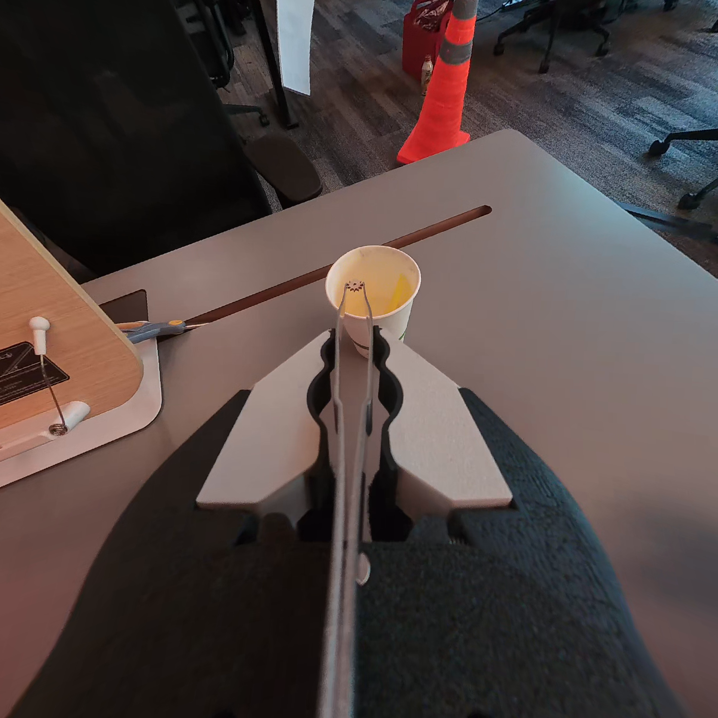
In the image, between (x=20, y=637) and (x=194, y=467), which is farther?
(x=20, y=637)

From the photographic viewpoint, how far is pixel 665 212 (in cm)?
128.4

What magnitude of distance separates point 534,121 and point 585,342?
6.561ft

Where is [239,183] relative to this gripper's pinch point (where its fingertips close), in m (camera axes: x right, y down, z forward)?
(-0.296, -0.422, 0.595)

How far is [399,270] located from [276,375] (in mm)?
233

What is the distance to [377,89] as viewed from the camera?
2.05 m

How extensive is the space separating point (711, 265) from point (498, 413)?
1.50m

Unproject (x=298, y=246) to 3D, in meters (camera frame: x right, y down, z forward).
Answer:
(-0.095, -0.176, 0.472)

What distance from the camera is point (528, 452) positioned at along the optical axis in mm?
75

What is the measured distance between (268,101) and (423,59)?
1080 millimetres

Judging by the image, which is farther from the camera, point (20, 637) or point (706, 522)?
point (20, 637)

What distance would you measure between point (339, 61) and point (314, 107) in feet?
2.21

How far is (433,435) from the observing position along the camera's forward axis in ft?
0.26

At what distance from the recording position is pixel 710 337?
333mm

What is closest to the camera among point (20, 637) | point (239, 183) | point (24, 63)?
point (20, 637)

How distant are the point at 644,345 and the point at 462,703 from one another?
1.421 ft

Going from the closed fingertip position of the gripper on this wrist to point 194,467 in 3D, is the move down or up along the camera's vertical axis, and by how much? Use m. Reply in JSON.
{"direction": "down", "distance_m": 0.040}

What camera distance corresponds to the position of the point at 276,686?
38 mm

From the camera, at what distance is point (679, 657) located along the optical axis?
22.6 cm

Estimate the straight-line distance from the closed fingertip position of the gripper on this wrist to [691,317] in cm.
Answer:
42.8

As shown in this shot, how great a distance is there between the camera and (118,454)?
352 millimetres

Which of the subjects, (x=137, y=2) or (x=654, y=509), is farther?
(x=137, y=2)

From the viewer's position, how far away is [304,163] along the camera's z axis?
0.56 meters

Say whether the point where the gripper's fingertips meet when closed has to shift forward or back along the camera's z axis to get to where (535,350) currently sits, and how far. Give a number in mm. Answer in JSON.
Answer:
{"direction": "forward", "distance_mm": 197}

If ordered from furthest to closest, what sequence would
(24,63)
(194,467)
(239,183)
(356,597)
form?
(239,183), (24,63), (194,467), (356,597)

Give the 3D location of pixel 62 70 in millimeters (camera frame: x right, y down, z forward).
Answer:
(-516, -503, 525)

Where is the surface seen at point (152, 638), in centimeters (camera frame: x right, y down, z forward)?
(-2.9, 3.9, 4.2)
